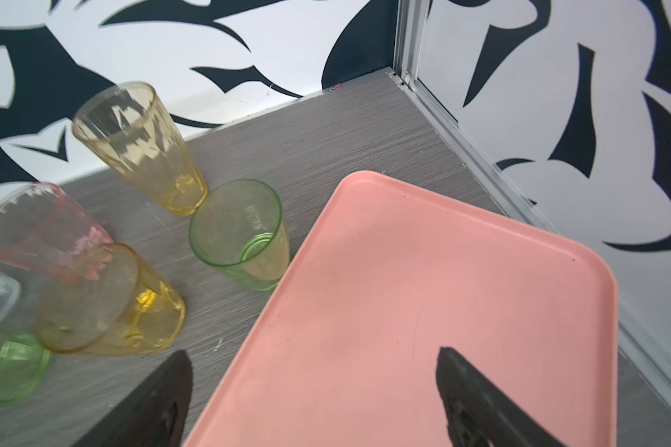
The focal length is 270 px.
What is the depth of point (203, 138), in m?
0.44
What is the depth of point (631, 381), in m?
0.21
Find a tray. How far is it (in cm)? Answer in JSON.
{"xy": [406, 295], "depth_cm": 26.8}
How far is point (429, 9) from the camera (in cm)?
40.0
